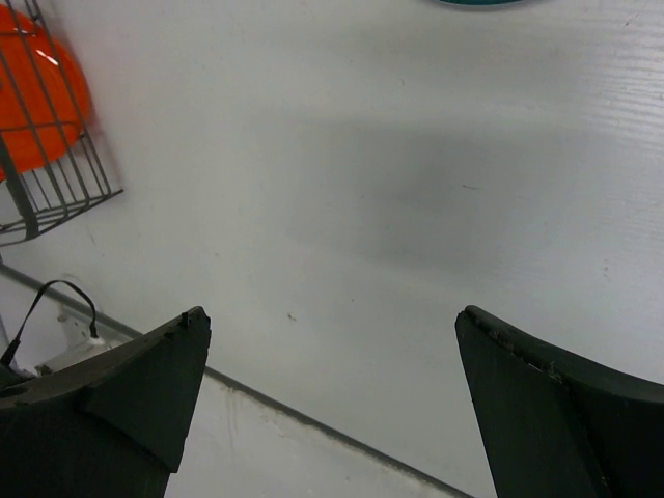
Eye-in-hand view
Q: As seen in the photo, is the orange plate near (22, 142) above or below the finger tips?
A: above
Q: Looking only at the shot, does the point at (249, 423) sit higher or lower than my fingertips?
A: lower
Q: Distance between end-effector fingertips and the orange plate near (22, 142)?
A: ~0.394 meters
